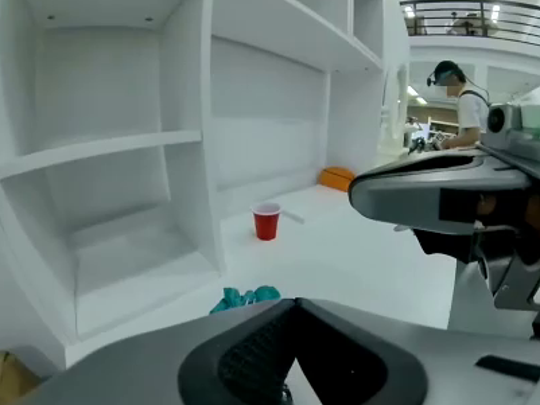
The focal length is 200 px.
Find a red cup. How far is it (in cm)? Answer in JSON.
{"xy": [267, 219], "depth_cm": 46.0}
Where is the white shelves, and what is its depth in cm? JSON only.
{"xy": [135, 143], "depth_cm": 20.2}
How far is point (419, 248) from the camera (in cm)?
45.5
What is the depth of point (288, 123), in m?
0.721
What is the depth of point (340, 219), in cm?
59.8
